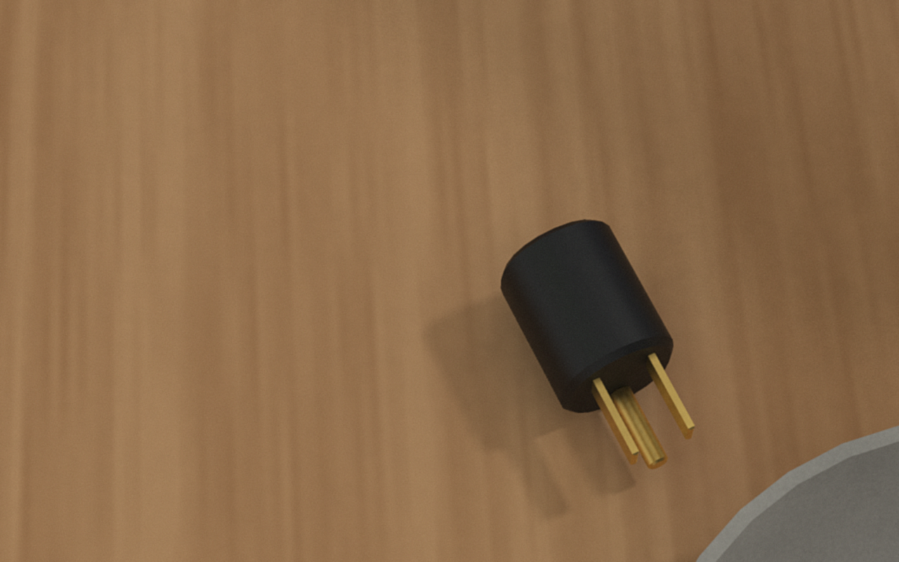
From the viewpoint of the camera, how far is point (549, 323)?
43.9 centimetres

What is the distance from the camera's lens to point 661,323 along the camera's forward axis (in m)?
0.441

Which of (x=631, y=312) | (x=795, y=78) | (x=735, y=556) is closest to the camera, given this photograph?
(x=735, y=556)

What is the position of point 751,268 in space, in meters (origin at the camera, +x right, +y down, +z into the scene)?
(0.067, -0.003, 0.471)

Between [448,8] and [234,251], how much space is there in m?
0.079

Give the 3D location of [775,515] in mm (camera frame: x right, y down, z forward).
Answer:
(63, 45, 409)

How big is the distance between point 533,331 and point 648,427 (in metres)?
0.031

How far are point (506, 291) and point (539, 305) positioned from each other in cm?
1.3

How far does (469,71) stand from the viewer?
1.616ft

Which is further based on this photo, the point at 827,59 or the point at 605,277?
the point at 827,59

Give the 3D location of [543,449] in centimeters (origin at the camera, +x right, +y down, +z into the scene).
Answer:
(2.0, 3.6, 45.4)

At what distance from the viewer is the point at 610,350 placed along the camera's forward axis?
43.2cm

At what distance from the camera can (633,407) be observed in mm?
446

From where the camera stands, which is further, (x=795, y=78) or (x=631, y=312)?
(x=795, y=78)

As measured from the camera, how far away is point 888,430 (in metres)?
0.412

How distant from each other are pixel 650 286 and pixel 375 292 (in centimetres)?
6.1

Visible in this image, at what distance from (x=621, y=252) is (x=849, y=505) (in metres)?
0.072

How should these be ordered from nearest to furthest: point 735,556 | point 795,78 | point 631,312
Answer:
point 735,556, point 631,312, point 795,78

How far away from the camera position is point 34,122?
48.8cm

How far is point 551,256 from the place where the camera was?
0.441m

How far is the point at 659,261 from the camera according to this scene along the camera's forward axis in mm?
472

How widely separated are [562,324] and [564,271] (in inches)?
0.44

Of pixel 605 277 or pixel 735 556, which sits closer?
pixel 735 556
